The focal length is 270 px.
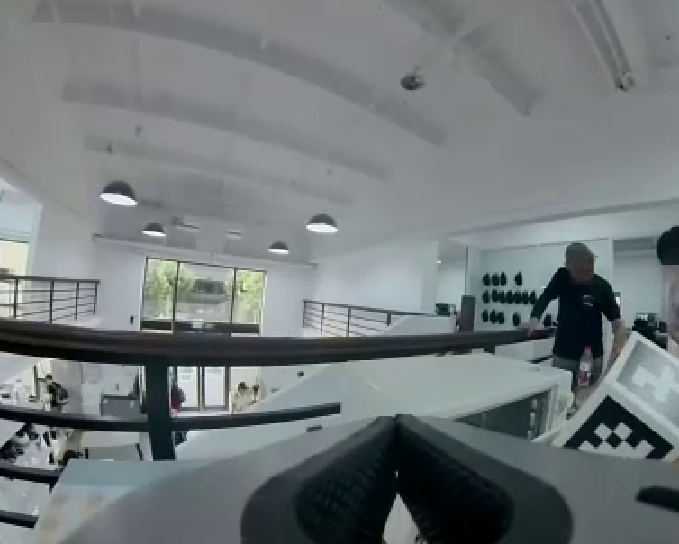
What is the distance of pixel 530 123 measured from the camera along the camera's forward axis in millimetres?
2475

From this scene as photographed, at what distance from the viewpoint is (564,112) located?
6.857ft

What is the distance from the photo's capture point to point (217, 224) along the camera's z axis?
6.130 m

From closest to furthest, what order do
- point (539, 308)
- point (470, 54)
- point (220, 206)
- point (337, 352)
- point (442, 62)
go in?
1. point (337, 352)
2. point (539, 308)
3. point (470, 54)
4. point (442, 62)
5. point (220, 206)

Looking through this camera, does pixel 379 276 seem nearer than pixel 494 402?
No

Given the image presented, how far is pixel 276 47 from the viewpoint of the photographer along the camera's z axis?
2515mm

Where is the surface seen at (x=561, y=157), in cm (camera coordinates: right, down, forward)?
(227.6, -124.5, 215.2)

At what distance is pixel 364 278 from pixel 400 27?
4121mm

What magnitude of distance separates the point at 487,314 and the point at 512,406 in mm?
4983

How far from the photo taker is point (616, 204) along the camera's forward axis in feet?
5.337

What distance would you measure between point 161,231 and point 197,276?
4.277 feet

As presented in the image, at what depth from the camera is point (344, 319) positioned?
18.118 feet

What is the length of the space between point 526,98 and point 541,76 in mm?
357

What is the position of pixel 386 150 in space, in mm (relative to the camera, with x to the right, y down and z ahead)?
(732, -2031, 4242)

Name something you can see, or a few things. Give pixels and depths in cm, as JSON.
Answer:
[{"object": "railing", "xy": [170, 344], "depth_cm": 62.1}]

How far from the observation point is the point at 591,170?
1854 millimetres

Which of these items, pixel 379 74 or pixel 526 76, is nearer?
pixel 526 76

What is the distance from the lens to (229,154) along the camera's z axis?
4.635m
